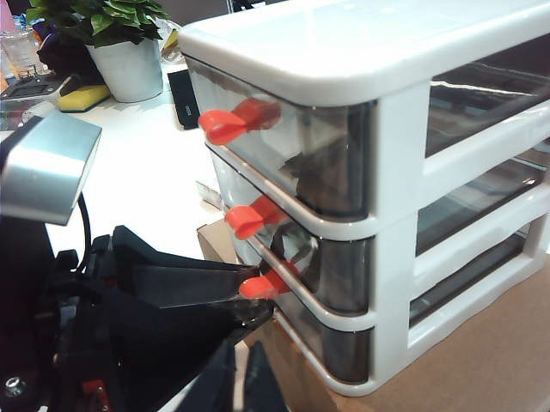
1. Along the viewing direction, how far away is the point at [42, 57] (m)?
1.057
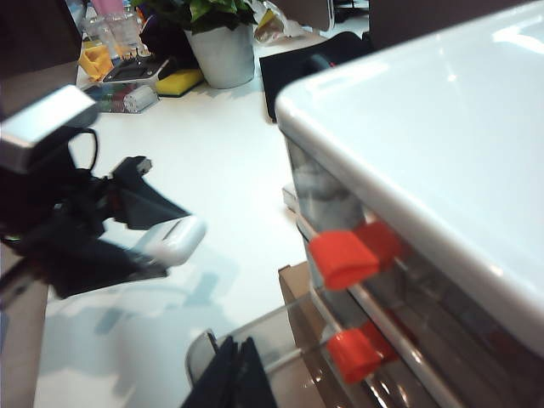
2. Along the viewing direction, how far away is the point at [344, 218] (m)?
0.125
